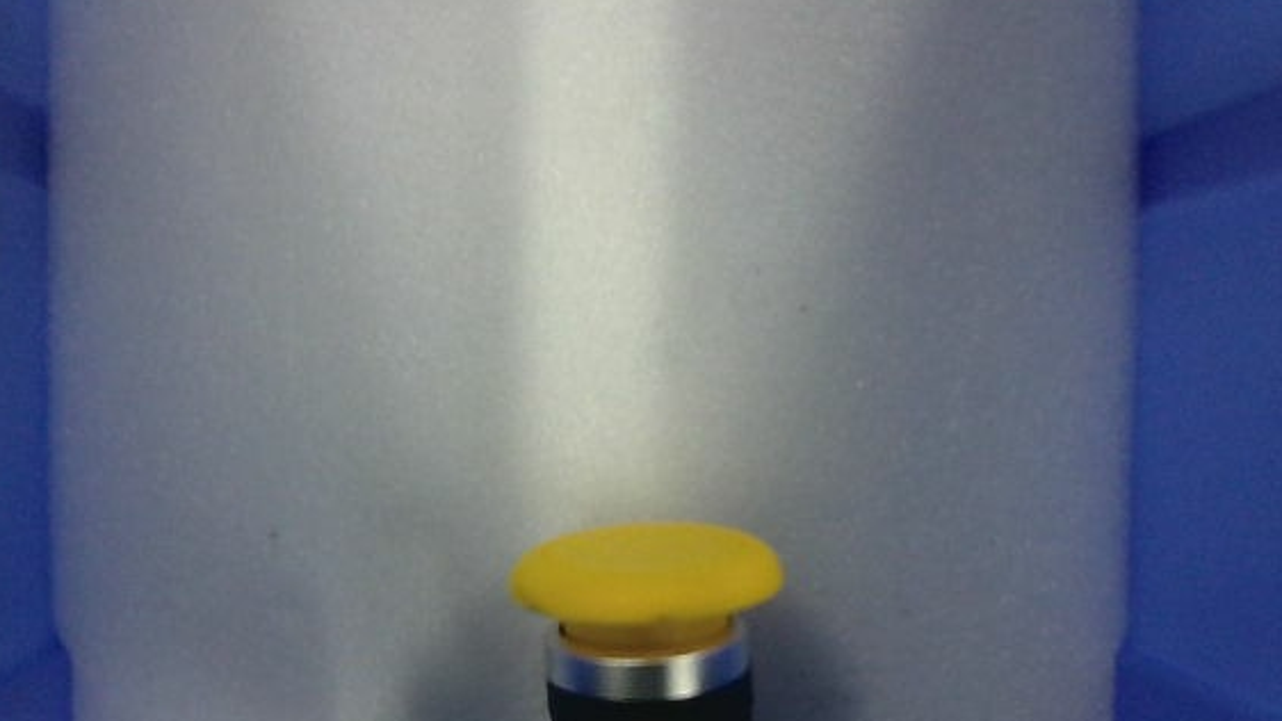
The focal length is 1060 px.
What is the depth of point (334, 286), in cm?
17.0
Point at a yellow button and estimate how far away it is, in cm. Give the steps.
Pixel: (648, 589)
Edges: (512, 588), (779, 588)
Size in the image = 779 - 512 = 267 px
Real size ≈ 4.0 cm
Depth = focal length · real size / size in the image = 1060 · 4.0 / 267 = 15.9 cm
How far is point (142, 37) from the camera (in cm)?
16.6
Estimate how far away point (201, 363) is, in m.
0.168
